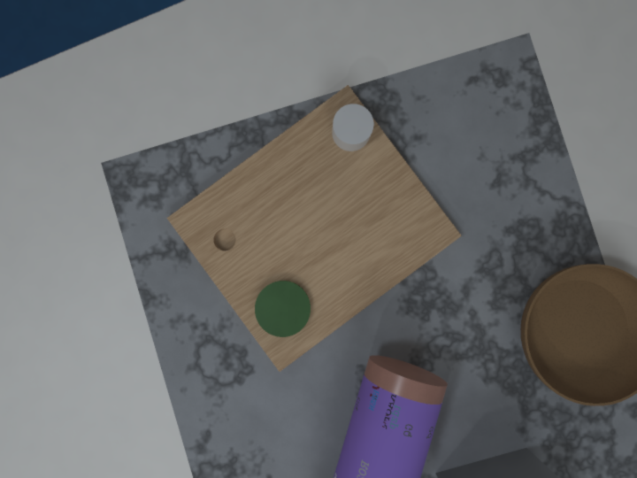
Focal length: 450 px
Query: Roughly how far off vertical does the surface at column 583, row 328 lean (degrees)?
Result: 90
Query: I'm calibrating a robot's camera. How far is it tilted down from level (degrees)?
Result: 88
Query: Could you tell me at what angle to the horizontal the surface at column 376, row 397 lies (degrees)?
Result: 46
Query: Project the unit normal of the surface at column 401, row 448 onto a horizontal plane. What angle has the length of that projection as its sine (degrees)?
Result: 6
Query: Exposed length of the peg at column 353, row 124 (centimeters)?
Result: 3
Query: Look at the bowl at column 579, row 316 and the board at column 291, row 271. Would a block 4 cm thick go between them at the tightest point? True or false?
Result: true
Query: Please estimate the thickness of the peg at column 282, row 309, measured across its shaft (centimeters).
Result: 5
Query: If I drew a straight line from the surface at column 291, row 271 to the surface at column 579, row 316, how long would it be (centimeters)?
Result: 27
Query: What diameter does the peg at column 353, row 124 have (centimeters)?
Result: 4
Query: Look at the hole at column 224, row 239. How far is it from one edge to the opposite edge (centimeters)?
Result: 2
